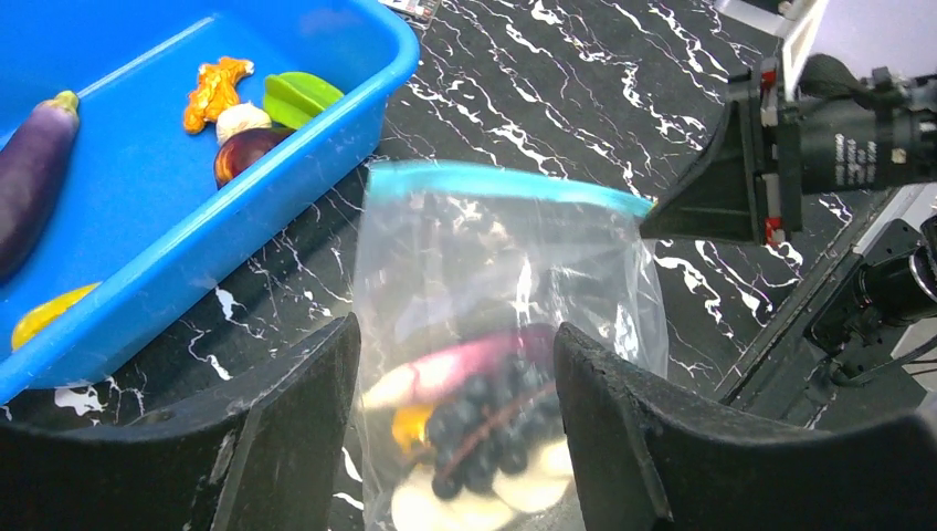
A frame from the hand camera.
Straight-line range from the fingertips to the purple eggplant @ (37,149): 0.442 metres.
